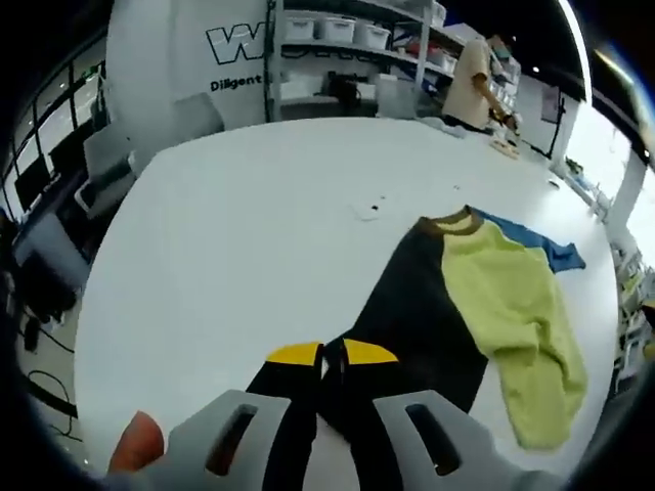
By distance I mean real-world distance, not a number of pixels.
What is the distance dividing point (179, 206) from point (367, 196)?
0.319 metres

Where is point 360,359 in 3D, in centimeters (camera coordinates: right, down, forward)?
(1.2, 4.9, 8.3)

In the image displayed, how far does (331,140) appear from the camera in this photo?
1.726ft

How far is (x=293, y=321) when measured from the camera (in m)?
0.184

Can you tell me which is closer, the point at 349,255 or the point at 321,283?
the point at 321,283

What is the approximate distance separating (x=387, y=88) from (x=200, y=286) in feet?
7.046

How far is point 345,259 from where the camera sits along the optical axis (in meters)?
0.240

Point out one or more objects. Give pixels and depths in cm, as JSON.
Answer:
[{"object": "shirt", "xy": [481, 307], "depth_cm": 18.4}, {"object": "white table", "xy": [256, 225], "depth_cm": 27.3}]

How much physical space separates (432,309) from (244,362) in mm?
177

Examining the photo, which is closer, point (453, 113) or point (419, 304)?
point (419, 304)

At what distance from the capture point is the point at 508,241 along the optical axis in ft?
0.787

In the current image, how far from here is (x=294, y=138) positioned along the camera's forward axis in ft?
1.751

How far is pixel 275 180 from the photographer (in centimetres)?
35.8

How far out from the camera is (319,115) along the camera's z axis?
1.798 m

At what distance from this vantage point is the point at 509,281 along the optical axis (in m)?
0.204

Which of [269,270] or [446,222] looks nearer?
[269,270]

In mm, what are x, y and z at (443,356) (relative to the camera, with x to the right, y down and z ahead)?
(97, 97, 154)

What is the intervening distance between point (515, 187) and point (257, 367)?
2.472ft
